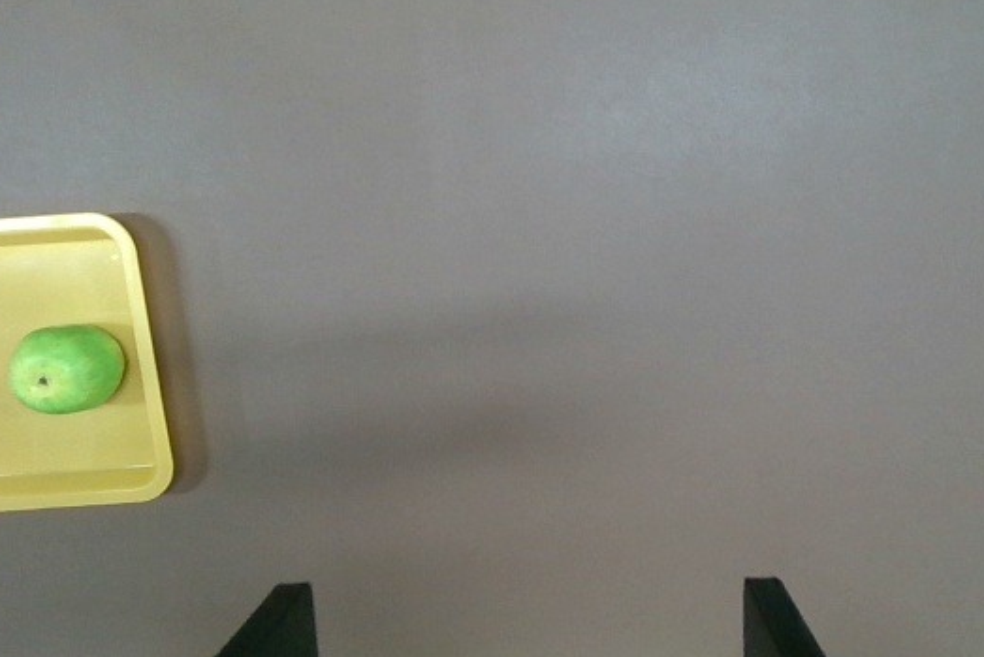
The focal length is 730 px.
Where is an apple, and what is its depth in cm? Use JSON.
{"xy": [66, 368], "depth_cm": 60.1}
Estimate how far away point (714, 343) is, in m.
0.665
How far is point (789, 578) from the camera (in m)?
0.707
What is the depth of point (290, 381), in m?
0.675
